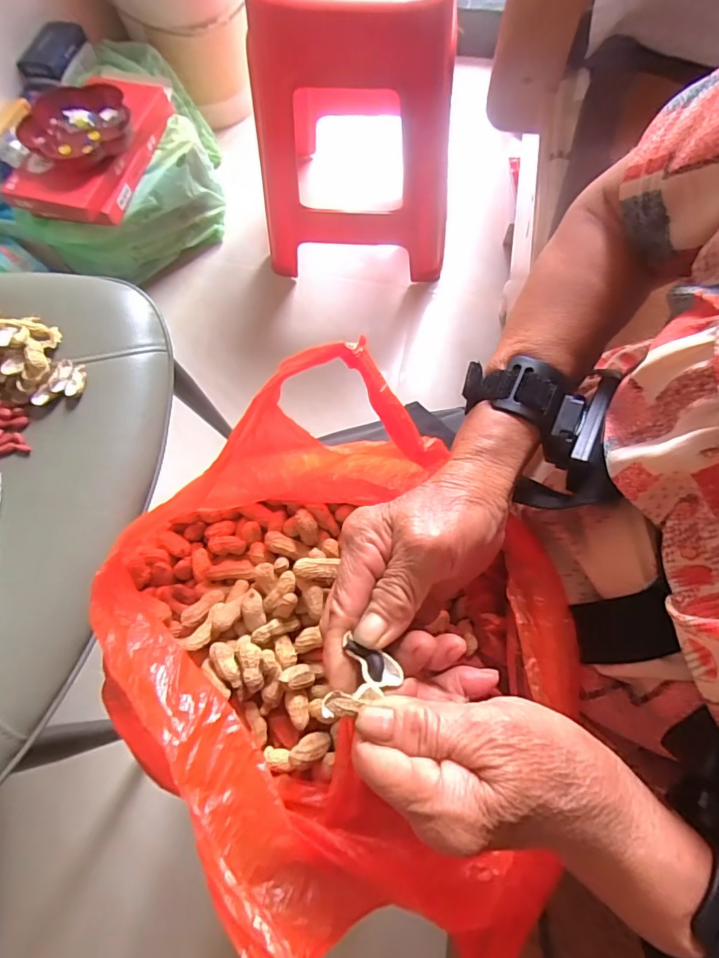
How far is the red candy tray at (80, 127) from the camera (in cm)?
83.4
